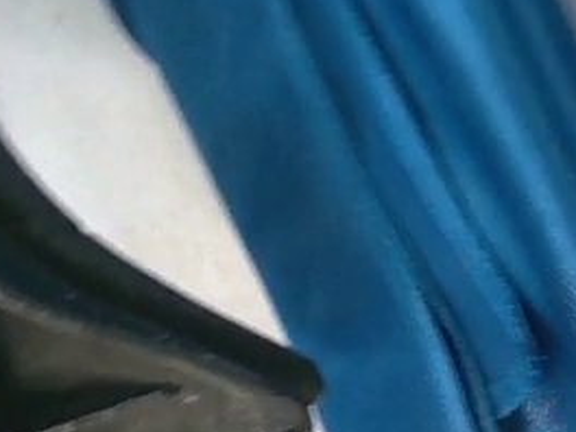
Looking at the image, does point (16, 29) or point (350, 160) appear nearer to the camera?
point (350, 160)

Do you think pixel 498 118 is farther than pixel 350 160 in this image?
No

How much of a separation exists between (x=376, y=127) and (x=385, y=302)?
48mm

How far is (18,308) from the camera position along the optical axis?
0.24m

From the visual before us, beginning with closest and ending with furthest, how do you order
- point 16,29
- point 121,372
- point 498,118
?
point 498,118, point 121,372, point 16,29

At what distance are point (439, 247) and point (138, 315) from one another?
8.0cm

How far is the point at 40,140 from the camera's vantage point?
49.5 centimetres

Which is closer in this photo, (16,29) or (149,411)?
(149,411)

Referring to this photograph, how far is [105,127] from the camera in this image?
1.391 ft

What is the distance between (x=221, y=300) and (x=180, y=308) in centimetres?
11.7

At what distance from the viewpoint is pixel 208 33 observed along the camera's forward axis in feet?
1.02

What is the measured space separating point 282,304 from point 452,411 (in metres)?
0.08

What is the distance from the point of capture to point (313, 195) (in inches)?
11.20

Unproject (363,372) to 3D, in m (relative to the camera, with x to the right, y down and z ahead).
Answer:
(0.022, 0.046, 0.278)

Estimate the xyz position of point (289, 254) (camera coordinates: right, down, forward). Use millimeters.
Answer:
(1, 12, 301)

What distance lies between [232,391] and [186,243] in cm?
14.9

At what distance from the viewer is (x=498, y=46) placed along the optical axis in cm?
19.0

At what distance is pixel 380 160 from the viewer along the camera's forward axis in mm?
258

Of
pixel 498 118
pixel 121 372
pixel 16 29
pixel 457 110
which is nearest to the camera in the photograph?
pixel 498 118

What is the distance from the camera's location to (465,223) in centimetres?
23.4

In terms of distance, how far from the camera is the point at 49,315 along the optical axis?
0.798 ft

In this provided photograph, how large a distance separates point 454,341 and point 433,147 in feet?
0.17

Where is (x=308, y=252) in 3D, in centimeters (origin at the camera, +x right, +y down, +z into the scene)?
(0.7, 1.1, 29.2)
